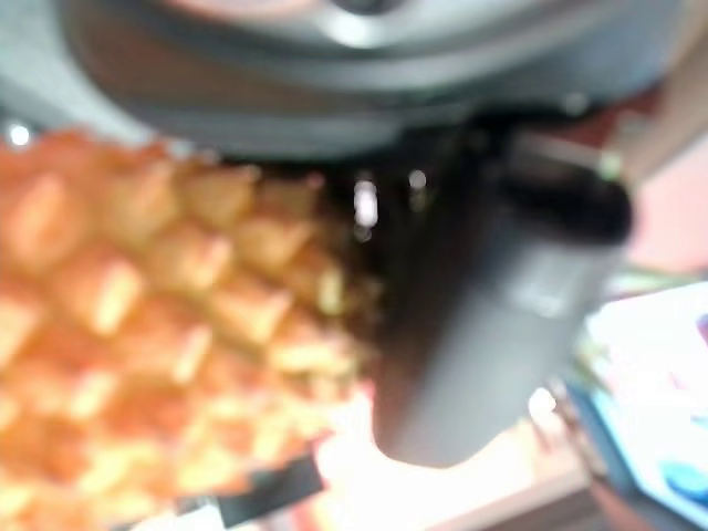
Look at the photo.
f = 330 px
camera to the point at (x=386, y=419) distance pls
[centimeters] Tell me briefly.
The point at (x=386, y=419) sits 8.8 centimeters from the camera.
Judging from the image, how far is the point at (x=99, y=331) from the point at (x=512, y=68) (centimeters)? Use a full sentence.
The distance of the point at (x=99, y=331) from the point at (x=512, y=68) is about 9.7 centimeters.
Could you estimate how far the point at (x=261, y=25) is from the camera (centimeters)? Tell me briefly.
The depth at the point at (x=261, y=25) is 6.0 centimeters.
